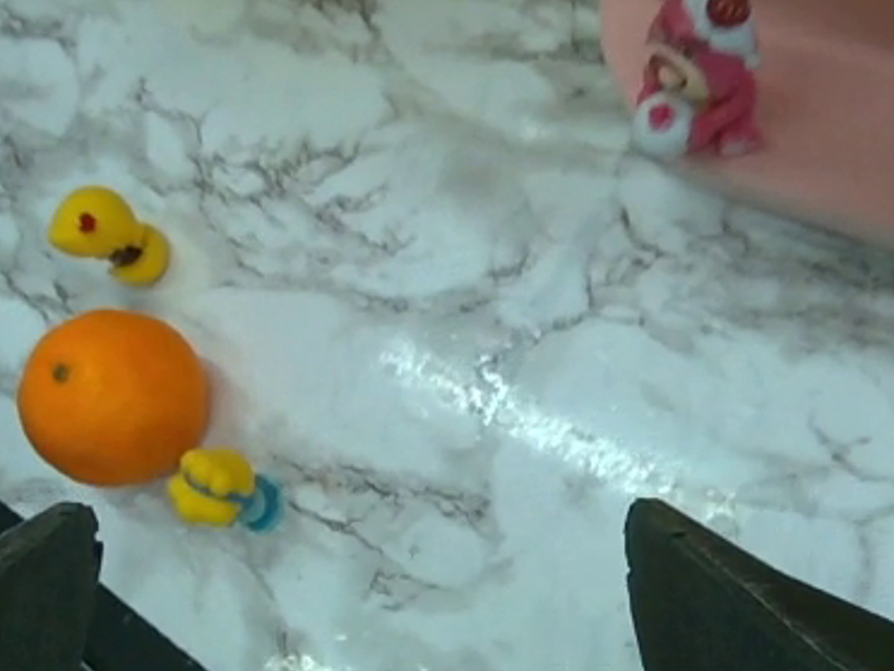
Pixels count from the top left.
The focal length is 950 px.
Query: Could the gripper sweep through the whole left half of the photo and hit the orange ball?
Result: yes
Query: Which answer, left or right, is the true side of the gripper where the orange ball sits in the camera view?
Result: left
